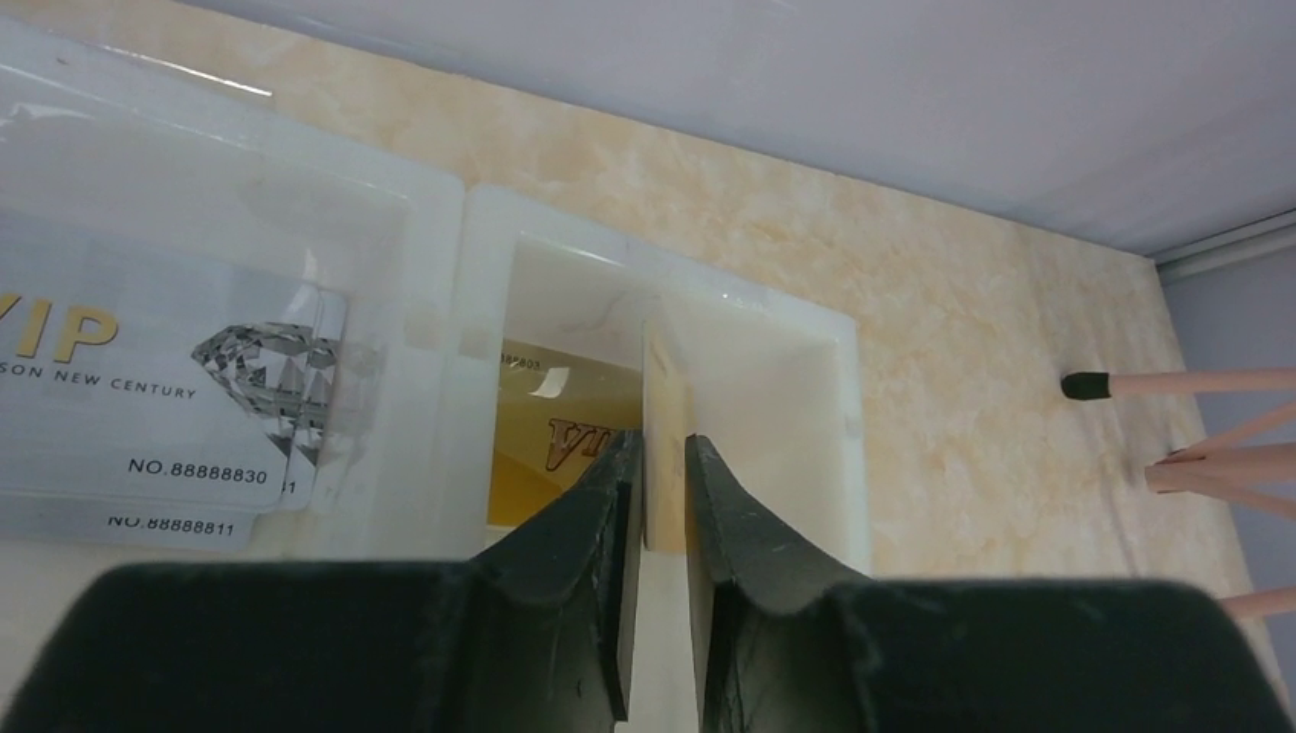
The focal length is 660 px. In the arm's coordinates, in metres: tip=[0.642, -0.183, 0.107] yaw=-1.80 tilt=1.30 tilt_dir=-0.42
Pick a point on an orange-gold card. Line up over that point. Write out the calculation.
Orange-gold card: pixel (535, 443)
Where the gripper would land: (521, 500)
Offset right in the picture ≈ -0.006 m (as if seen from straight overhead; perspective puts the point's pixel right of the landing spot)
Offset up in the picture ≈ 0.013 m
Picture right, in the arm's axes = (cos(yaw), sin(yaw)) = (cos(-1.80), sin(-1.80)) = (-0.227, -0.974)
Picture up, in the arm's axes = (-sin(yaw), cos(yaw)) = (0.974, -0.227)
Move = offset right × picture right + offset up × picture up = -0.006 × (-0.227, -0.974) + 0.013 × (0.974, -0.227) = (0.014, 0.003) m
New position = tip + move = (0.642, -0.183) + (0.014, 0.003) = (0.656, -0.180) m
Length of the move = √(0.014² + 0.003²) = 0.014 m
Lined up before moving (within 0.02 m)? 0.014 < 0.02, so yes
